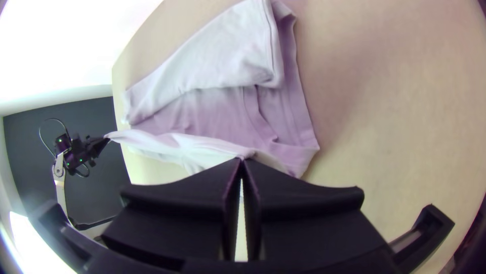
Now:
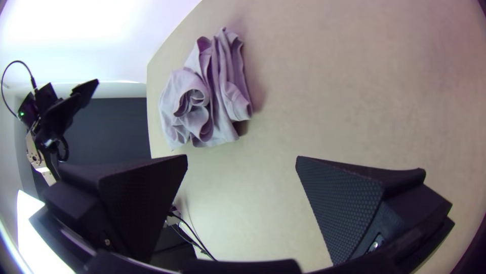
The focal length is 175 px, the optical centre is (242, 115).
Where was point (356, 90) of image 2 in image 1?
[295, 111]
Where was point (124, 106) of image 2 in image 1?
[94, 108]
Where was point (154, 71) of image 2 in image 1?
[118, 75]
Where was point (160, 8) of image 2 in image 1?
[117, 17]
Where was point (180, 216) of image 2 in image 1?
hidden
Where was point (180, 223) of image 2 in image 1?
hidden
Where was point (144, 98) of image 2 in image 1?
[112, 97]
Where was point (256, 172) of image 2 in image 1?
hidden
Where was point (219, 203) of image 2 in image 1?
hidden
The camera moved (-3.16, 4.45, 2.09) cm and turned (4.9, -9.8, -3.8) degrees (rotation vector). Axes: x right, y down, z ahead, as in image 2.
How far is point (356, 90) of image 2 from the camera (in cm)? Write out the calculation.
Match in image 1: (295, 111)
Lens distortion: too large to triangulate
Depth ~ 15.9 cm
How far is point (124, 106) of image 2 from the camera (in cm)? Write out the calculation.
Match in image 1: (94, 108)
Lens distortion: too large to triangulate
Depth ~ 149.0 cm
